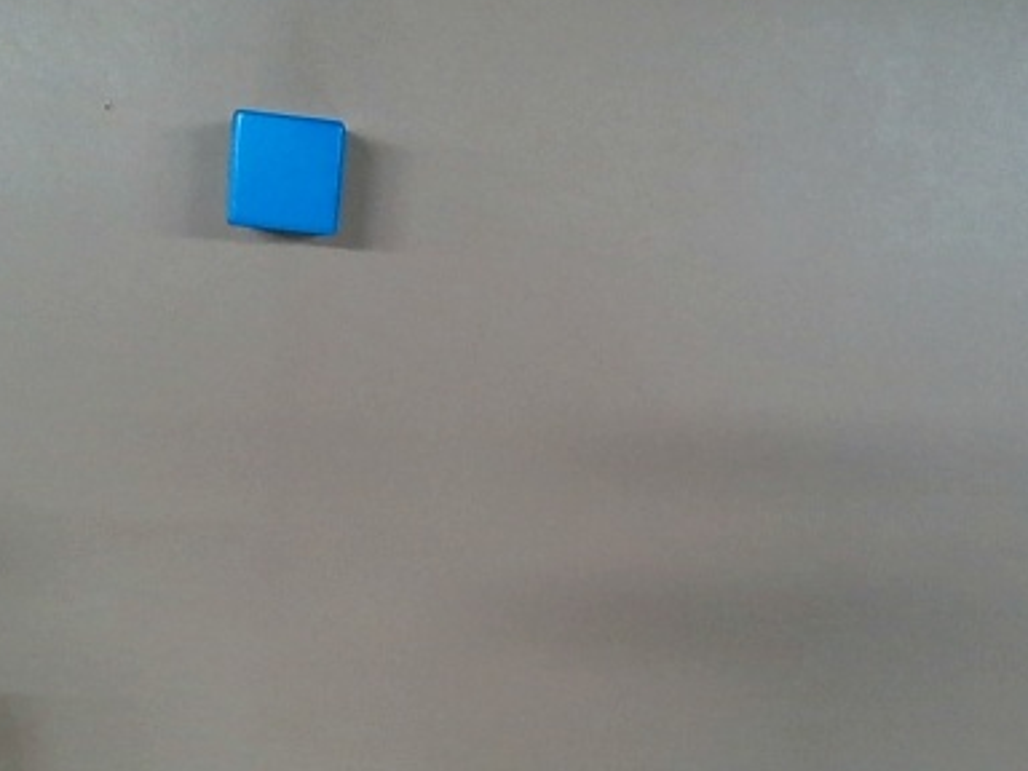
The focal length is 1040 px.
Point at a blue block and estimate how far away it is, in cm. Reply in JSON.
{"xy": [287, 156], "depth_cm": 45.6}
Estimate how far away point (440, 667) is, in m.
0.577
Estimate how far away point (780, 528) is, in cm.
56.8
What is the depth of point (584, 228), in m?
0.520
